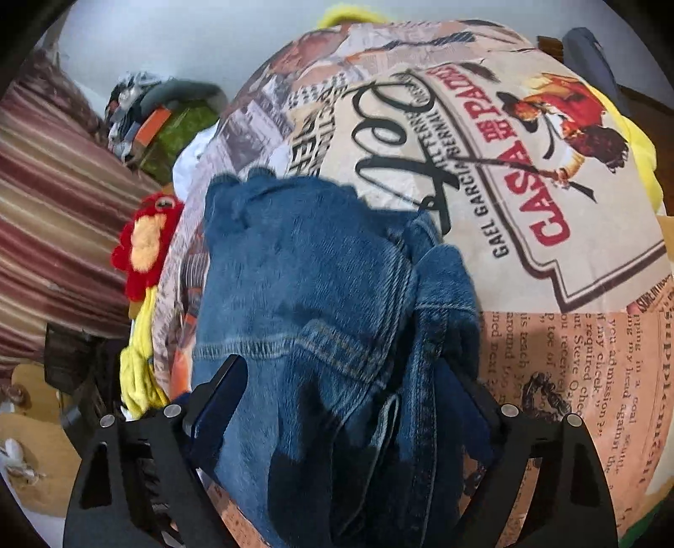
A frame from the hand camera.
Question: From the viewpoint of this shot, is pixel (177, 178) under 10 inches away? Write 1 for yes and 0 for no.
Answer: 0

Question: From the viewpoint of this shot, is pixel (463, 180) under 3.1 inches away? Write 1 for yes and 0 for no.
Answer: 0

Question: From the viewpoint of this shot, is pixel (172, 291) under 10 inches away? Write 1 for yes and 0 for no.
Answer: 0

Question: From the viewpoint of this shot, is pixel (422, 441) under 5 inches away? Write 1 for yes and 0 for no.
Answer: 1

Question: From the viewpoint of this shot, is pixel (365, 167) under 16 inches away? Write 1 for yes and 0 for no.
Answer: 1

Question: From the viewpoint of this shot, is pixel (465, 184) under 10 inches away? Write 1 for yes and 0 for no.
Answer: 1

